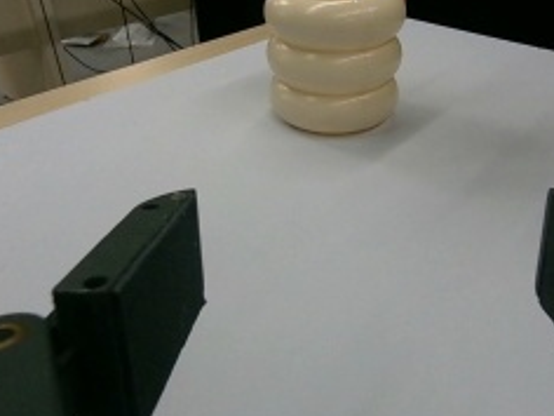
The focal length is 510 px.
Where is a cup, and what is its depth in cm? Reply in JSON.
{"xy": [332, 50], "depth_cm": 35.5}
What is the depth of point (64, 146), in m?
0.376
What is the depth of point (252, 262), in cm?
27.5
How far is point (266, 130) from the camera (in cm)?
40.2
